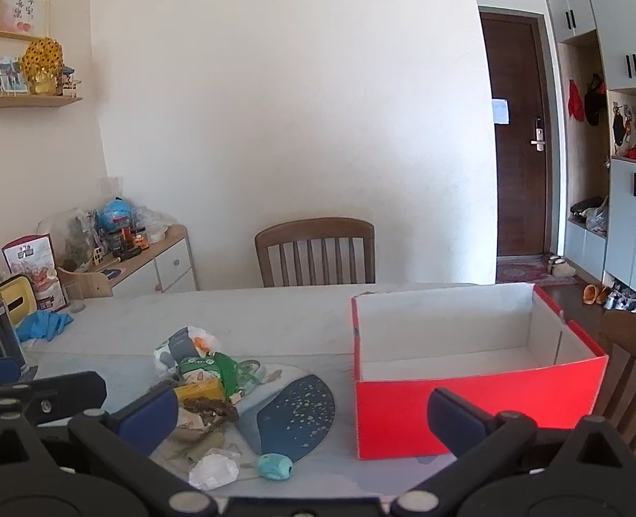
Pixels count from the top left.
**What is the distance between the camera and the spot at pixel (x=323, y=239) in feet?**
4.9 ft

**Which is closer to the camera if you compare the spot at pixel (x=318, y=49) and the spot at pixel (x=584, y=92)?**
The spot at pixel (x=318, y=49)

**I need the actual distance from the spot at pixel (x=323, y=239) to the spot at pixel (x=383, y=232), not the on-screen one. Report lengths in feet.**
0.8 ft

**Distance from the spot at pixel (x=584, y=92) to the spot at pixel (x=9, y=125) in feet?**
12.1 ft

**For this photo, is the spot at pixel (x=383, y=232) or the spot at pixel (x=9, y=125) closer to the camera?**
The spot at pixel (x=9, y=125)

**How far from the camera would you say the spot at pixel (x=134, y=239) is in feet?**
4.5 ft

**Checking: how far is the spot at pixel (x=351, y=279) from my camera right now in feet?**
5.0 ft

